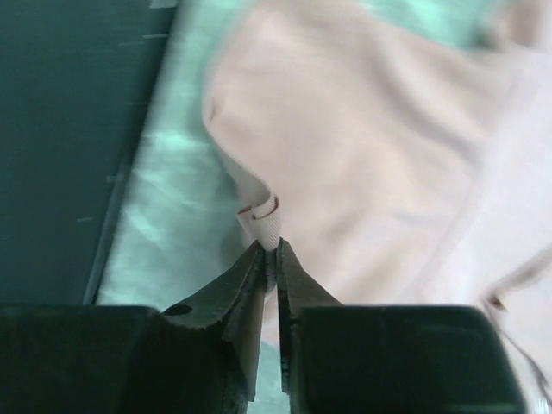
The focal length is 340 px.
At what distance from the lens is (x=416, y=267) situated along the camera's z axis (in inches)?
8.10

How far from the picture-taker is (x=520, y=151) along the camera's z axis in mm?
182

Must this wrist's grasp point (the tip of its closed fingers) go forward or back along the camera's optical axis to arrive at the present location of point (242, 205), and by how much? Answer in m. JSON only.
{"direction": "forward", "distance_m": 0.021}

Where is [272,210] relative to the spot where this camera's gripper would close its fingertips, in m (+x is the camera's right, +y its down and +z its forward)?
(0.001, -0.016, 0.004)

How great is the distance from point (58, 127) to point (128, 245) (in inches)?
2.53

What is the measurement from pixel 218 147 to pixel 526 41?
15.1 cm

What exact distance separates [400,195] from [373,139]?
3.5 centimetres

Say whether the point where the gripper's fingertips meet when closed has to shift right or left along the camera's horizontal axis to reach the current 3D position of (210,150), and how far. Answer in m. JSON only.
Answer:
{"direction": "left", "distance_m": 0.028}

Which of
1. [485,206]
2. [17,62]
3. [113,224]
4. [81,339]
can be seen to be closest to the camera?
[81,339]

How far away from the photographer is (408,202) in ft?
0.601

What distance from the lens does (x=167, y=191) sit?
6.46 inches

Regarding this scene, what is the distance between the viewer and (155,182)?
16.1 centimetres

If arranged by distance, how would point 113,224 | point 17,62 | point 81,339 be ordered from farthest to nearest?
point 113,224
point 17,62
point 81,339

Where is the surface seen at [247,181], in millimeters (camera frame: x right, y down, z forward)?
(-17, -11, 162)

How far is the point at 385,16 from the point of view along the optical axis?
0.469 ft

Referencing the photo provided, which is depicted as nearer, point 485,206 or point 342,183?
point 342,183

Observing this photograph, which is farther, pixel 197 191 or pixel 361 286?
pixel 361 286

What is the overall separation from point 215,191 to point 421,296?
148 mm

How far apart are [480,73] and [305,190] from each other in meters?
0.100

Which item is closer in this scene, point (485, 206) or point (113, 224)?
point (113, 224)

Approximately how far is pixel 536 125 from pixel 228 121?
159 mm

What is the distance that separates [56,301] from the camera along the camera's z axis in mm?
182

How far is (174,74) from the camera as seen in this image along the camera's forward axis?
0.141 meters

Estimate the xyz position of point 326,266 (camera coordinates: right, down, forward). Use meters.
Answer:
(0.025, 0.035, 0.192)

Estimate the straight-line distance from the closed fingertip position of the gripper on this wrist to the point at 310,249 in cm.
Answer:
4.3

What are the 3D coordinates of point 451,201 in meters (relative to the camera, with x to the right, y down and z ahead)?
(0.094, -0.002, 0.189)

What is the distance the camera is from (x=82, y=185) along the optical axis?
0.509ft
